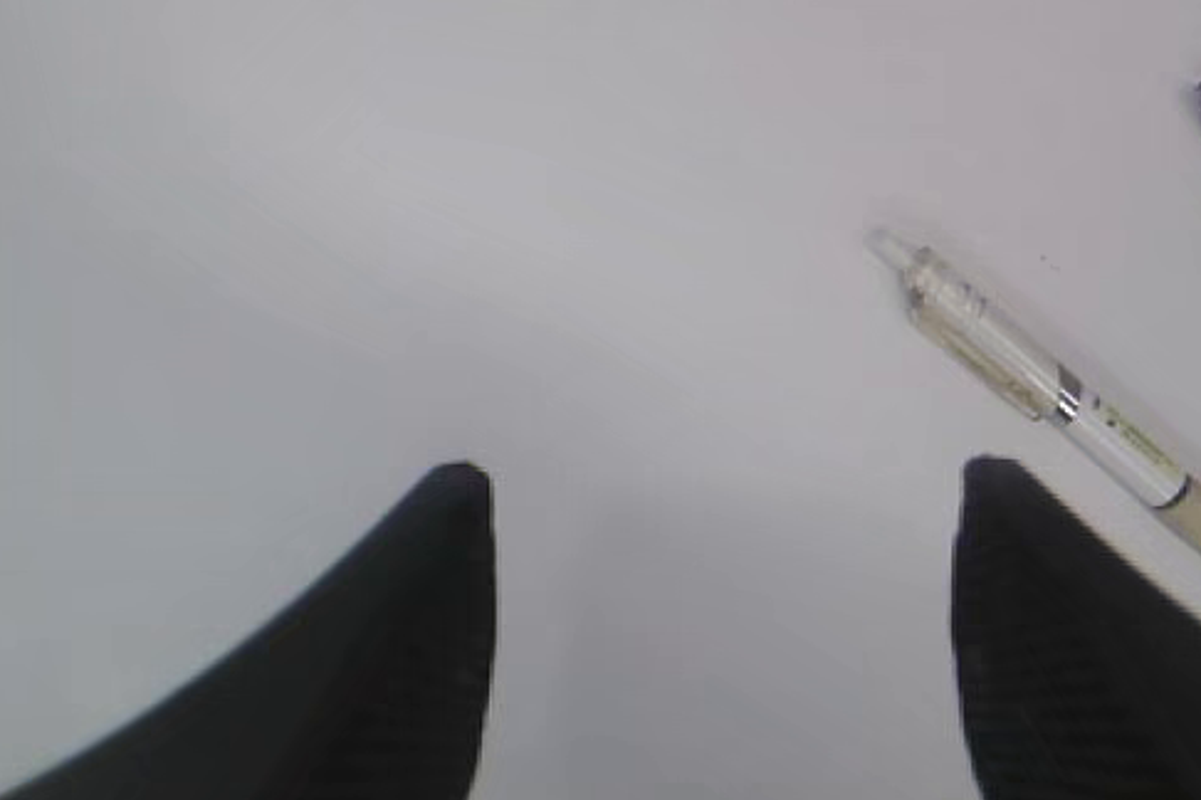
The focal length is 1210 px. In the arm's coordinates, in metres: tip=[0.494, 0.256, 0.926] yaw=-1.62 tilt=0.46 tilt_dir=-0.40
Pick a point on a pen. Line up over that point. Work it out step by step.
Pen: at (947, 307)
Spot straight below the gripper: (599, 409)
Error right in the picture ~ 0.080 m
Error up in the picture ~ 0.024 m
Picture right, in the arm's axes = (cos(yaw), sin(yaw)) = (cos(-1.62), sin(-1.62)) = (-0.049, -0.999)
Picture up, in the arm's axes = (-sin(yaw), cos(yaw)) = (0.999, -0.049)
Move = error right * picture right + error up * picture up = 0.080 * (-0.049, -0.999) + 0.024 * (0.999, -0.049) = (0.020, -0.081) m
Goal = tip + move = (0.494, 0.256) + (0.020, -0.081) = (0.514, 0.175) m
Distance to move = sqrt(0.020**2 + (-0.081)**2) = 0.083 m
Lined up to begin with (within 0.02 m)? 0.083 >= 0.02, so no
